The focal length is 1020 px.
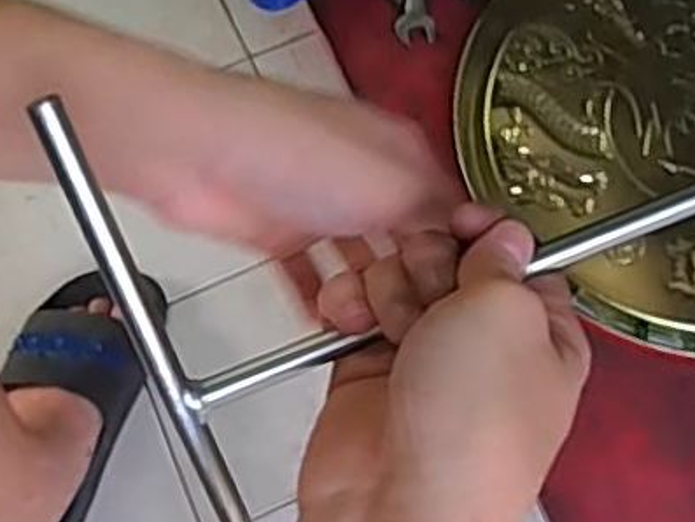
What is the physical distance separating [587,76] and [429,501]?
1.241 feet

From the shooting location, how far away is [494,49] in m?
0.574

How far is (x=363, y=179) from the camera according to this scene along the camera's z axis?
1.081ft

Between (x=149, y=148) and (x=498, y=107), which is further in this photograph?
(x=498, y=107)

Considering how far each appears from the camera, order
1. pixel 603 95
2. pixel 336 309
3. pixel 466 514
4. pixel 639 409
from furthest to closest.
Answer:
1. pixel 603 95
2. pixel 639 409
3. pixel 336 309
4. pixel 466 514

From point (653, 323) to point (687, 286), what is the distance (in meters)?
0.026

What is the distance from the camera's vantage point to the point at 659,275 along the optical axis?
0.513 m

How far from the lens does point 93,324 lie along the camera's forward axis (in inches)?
32.56

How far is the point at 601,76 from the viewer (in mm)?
561

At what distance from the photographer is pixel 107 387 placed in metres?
0.815

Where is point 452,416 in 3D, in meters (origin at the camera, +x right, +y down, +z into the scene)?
(0.025, 0.037, 0.244)

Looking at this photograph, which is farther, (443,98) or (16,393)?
(16,393)

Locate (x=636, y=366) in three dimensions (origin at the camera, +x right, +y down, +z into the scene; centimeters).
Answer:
(14.1, 5.2, 49.4)

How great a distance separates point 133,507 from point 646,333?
0.474 m

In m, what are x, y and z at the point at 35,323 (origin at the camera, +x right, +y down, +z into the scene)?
(-0.254, 0.051, 0.836)

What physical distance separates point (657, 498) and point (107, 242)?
299 mm

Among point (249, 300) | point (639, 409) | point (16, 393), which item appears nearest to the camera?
point (639, 409)

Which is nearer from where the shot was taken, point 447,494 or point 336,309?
point 447,494

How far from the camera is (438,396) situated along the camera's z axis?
0.814ft

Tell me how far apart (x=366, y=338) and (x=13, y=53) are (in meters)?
0.135

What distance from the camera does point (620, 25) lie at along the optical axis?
574 mm

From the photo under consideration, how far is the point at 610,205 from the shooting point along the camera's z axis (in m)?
0.532

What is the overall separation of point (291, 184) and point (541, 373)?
0.356 feet
